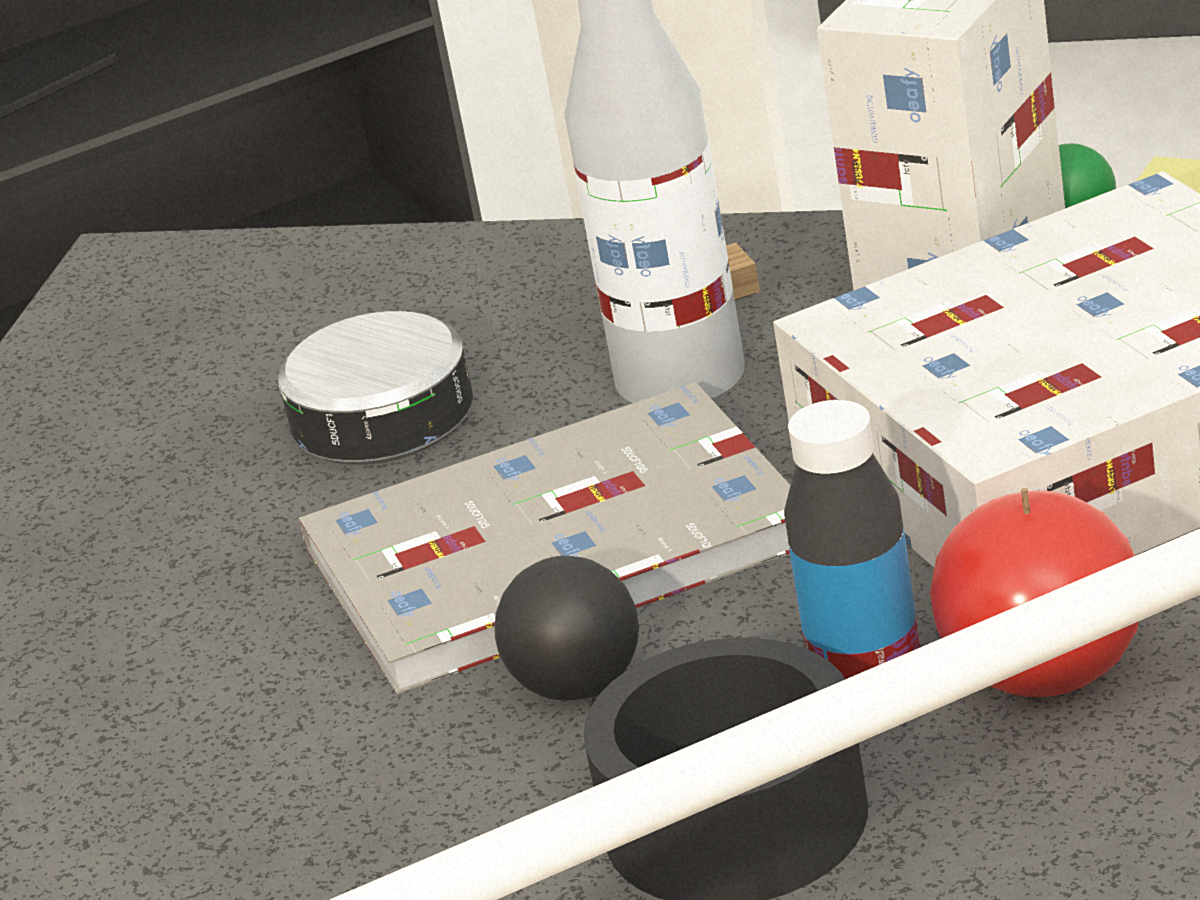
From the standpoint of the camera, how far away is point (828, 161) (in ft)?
10.179

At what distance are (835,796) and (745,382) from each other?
350 mm

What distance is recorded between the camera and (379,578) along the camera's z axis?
137.5 centimetres

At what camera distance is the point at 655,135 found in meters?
1.417

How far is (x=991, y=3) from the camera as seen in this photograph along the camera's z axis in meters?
1.427

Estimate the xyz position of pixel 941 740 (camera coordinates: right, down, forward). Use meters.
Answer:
(0.128, 0.109, 1.245)

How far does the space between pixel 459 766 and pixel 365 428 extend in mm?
238

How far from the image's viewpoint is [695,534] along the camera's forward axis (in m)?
1.364

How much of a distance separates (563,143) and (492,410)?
1401mm

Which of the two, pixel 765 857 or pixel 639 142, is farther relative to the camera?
pixel 639 142

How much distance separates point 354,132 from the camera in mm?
2731

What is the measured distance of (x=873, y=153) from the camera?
4.773 ft

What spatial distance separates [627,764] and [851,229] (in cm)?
38.1

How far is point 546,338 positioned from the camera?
5.117ft

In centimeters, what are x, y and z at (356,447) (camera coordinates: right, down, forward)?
(-10.9, -0.1, 147.8)

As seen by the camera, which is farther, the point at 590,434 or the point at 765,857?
the point at 590,434

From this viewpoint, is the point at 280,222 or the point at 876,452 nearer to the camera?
the point at 876,452

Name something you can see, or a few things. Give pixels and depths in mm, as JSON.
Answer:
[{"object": "bottle", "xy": [847, 542], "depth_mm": 1219}, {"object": "can", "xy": [376, 387], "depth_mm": 1474}]
